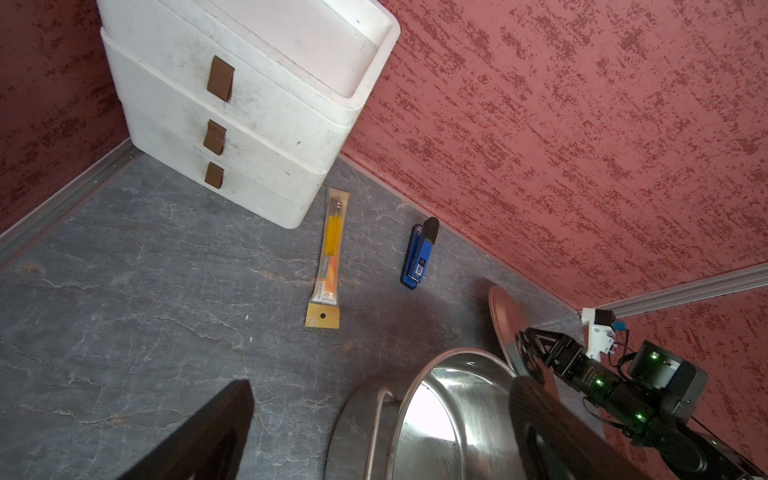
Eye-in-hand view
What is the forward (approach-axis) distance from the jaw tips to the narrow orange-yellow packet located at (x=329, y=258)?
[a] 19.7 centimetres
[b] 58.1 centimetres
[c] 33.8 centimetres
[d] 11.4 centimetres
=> c
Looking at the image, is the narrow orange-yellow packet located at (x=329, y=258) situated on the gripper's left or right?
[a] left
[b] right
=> a
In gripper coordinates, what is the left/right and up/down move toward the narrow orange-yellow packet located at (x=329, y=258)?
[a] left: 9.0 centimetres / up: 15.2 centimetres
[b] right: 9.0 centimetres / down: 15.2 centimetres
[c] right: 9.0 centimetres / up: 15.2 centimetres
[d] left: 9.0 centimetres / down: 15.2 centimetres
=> d
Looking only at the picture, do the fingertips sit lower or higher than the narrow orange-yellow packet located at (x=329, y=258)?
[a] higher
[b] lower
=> b
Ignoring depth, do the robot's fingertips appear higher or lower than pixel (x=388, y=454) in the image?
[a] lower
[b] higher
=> b
